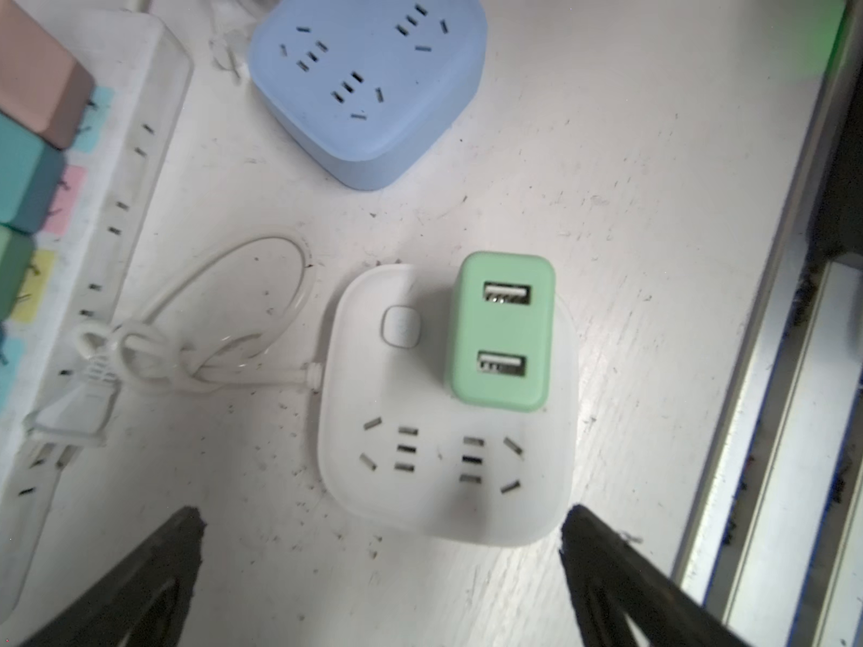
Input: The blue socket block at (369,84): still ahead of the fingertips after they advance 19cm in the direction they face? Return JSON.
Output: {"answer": false}
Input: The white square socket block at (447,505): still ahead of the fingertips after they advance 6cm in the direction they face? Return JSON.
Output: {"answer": false}
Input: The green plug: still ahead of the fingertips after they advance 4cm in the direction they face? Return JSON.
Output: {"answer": false}
